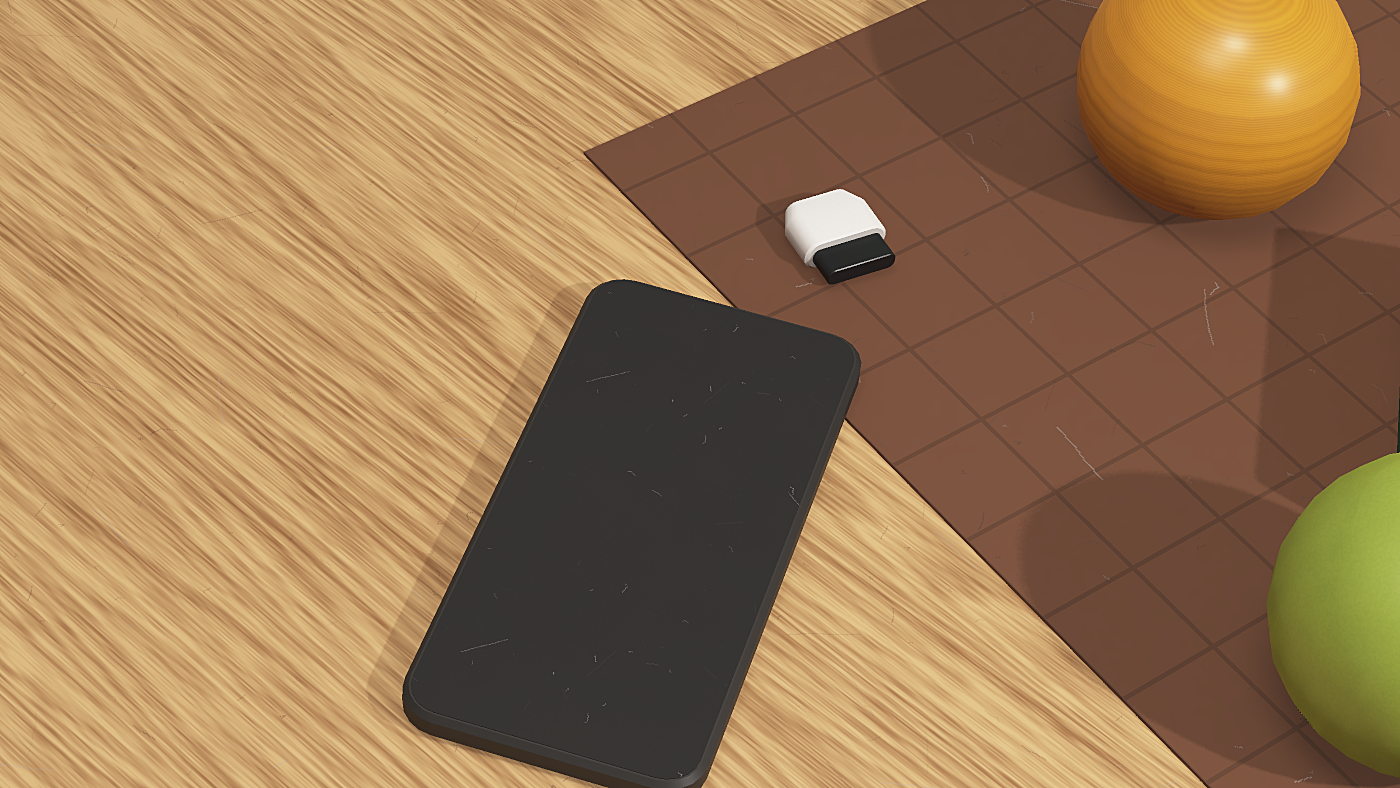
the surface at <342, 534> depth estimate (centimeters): 82.3
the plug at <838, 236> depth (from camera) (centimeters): 89.4
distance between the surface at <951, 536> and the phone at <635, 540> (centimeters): 8.4
